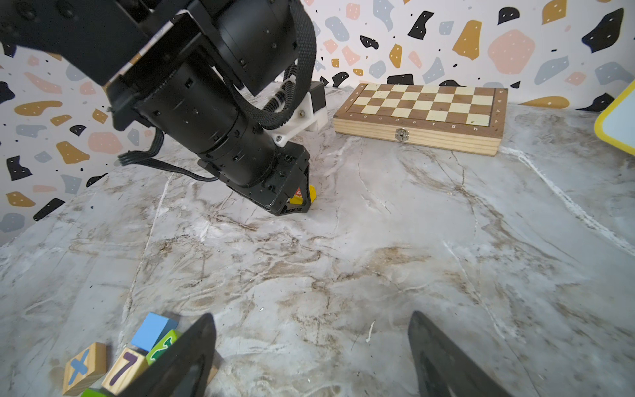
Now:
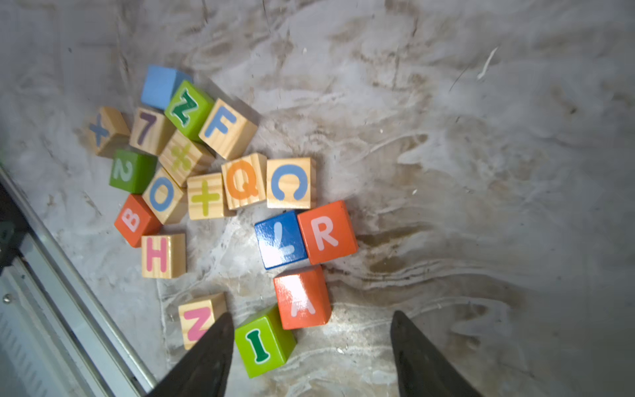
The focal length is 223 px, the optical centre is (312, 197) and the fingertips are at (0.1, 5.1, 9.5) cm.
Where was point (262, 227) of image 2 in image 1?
out of view
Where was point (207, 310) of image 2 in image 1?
out of view
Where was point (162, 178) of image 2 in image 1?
out of view
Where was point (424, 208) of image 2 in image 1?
out of view
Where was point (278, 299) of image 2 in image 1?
out of view
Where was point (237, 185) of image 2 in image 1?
out of view
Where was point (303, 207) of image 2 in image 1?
out of view
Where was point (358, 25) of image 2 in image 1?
[296, 296]
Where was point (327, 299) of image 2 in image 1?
out of view
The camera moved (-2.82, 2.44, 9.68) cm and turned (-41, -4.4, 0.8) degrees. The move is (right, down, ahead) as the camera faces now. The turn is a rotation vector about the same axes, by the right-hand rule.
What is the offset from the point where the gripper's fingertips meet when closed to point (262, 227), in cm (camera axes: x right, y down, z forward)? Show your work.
Same point in image 1: out of view, so can't triangulate
Estimated depth ≈ 14.3 cm
Right of the camera = (x - centre x) · depth / focal length = (262 - 312) · 14.3 / 223 = -3.2 cm
Down from the camera = (y - centre y) · depth / focal length = (227 - 197) · 14.3 / 223 = 1.9 cm
From the fingertips = (right, down, depth) - fingertips = (-3.2, 1.9, 14.3) - (0.1, 5.1, 9.5) = (-3.3, -3.2, 4.8) cm
Would the fingertips close on that exact spot? no
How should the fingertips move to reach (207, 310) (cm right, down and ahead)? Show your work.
Same point in image 1: out of view, so can't triangulate
Estimated depth ≈ 15.3 cm
Right of the camera ≈ -7.2 cm
Down from the camera ≈ 7.3 cm
From the fingertips = (right, down, depth) - fingertips = (-7.2, 7.3, 15.3) - (0.1, 5.1, 9.5) = (-7.3, 2.2, 5.8) cm
Would the fingertips close on that exact spot? no
